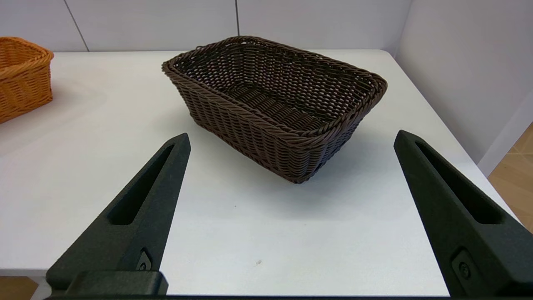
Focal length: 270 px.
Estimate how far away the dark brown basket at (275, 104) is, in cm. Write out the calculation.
Actual size ≈ 21.2 cm
Edge pixels: (234, 148), (291, 46)
Size in the image = √((291 − 234)² + (148 − 46)²) = 117 px
Depth = focal length × actual size / size in the image = 270 × 21.2 / 117 = 48.9 cm
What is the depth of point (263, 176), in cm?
41.3
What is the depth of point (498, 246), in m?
0.07
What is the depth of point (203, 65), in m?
0.50
